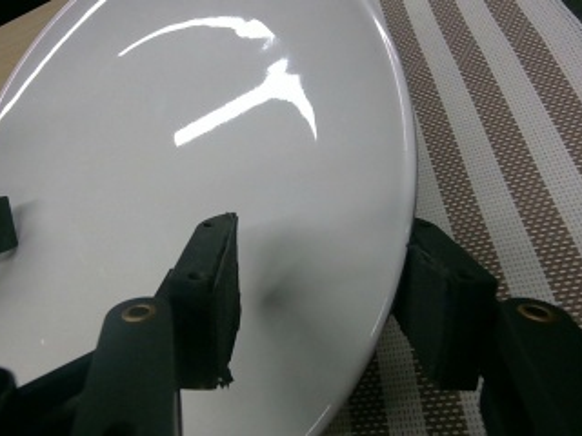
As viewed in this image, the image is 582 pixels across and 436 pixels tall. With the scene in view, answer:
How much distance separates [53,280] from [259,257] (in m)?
0.10

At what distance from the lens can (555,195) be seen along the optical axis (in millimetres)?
139

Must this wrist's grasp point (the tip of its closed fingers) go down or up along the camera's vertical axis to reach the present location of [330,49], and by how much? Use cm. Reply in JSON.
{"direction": "up", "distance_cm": 5.0}

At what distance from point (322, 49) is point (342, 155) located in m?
0.03

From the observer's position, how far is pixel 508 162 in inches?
5.94

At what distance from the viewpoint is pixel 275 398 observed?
8.2 cm

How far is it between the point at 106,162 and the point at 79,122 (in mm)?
27

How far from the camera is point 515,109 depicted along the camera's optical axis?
0.16 meters

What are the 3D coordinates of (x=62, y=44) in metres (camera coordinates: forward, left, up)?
(0.173, 0.103, 0.078)

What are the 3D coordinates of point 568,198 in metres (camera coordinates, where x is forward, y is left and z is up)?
(0.137, -0.094, 0.007)

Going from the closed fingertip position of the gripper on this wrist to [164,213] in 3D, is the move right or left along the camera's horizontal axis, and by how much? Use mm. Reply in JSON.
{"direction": "left", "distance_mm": 49}

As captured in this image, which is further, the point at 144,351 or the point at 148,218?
the point at 148,218

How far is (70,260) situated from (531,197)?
0.17 m

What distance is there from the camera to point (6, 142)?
0.17 metres

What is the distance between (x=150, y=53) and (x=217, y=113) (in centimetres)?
5.4

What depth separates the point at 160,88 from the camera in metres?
0.16

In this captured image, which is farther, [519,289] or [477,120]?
[477,120]

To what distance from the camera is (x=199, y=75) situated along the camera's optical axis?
14.7cm

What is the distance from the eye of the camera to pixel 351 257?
0.286 feet

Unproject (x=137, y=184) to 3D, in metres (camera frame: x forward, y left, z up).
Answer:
(0.151, 0.060, 0.013)

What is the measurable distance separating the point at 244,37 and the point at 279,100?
0.119 ft

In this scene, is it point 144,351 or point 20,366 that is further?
point 20,366

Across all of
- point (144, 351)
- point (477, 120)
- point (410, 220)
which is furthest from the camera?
point (477, 120)

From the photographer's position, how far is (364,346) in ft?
0.25

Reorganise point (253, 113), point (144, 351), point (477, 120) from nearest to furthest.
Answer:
point (144, 351) → point (253, 113) → point (477, 120)

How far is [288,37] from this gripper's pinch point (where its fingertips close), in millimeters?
61

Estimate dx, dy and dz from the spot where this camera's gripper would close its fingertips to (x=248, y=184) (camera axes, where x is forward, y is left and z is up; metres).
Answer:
(0.003, 0.018, 0.016)
